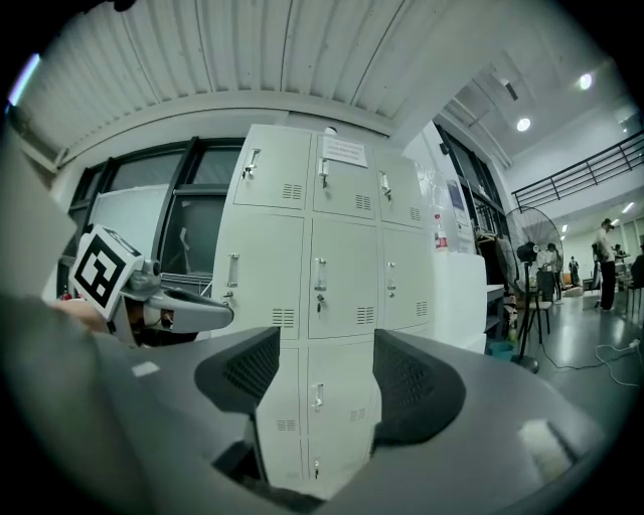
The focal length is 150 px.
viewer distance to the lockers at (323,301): 0.498 m
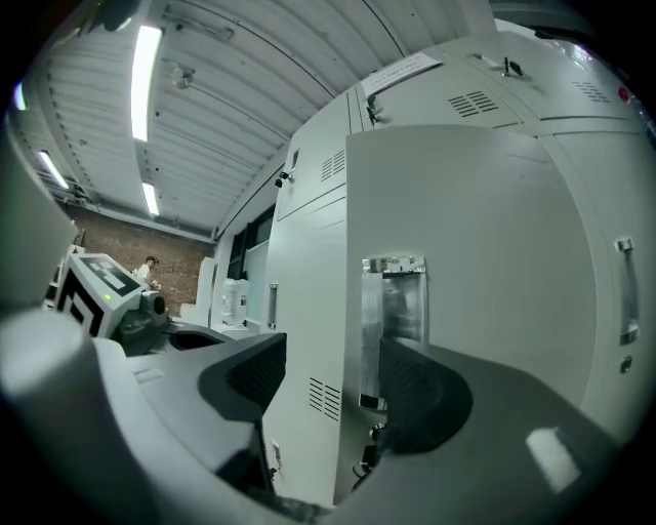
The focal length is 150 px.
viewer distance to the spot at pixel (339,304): 0.224 m
